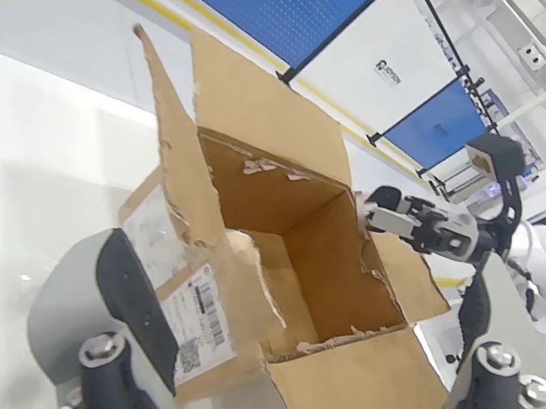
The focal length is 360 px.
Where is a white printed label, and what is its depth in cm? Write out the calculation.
Location: (193, 311)
Endpoints: (184, 284), (206, 371)
Size in the image = √((206 − 184)² + (371 − 284)²) = 90 px
Actual size ≈ 7.8 cm
Distance from the camera = focal length × actual size / size in the image = 360 × 7.8 / 90 = 31.2 cm
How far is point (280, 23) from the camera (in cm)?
237.4
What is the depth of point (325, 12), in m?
2.38
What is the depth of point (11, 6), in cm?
121.1
